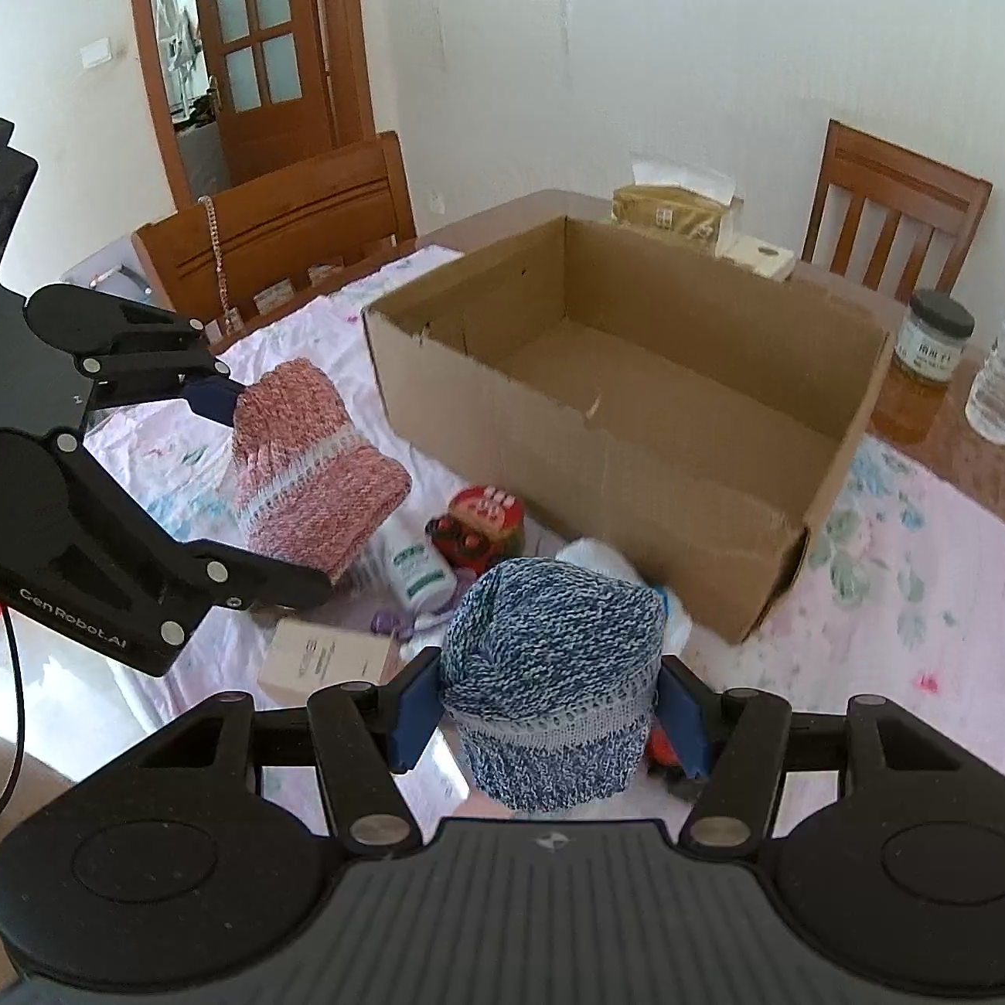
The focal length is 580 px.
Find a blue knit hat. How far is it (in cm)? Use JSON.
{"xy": [553, 681], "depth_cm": 11.7}
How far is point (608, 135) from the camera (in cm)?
130.3
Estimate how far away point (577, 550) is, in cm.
27.9
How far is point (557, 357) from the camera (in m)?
0.469
